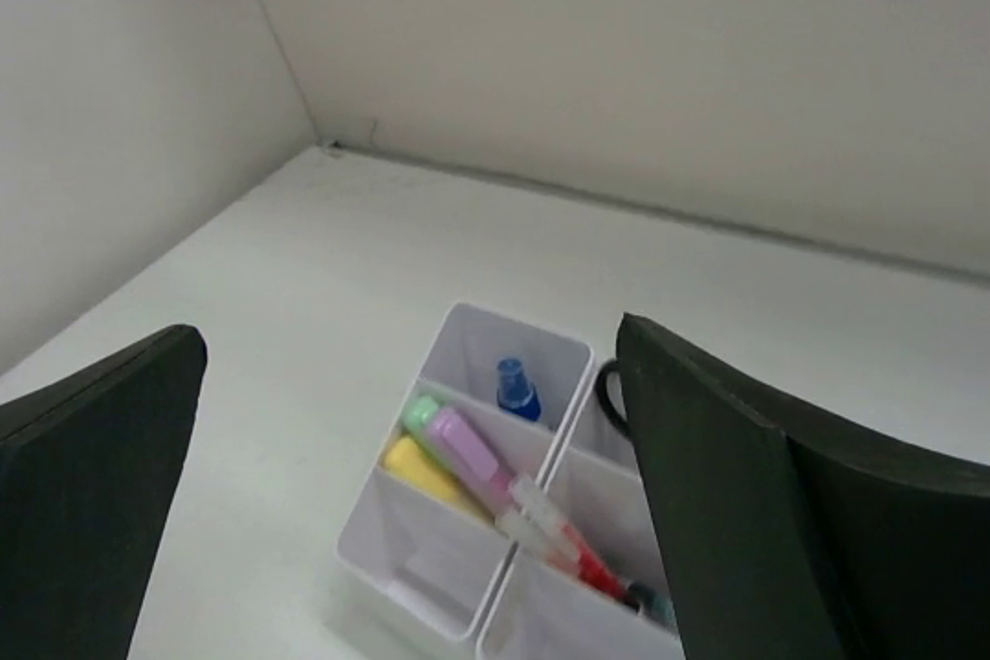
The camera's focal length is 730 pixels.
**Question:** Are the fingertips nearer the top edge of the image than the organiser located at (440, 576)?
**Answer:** yes

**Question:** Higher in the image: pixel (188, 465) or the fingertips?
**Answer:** the fingertips

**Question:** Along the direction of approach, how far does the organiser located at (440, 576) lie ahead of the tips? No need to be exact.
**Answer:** 4 cm

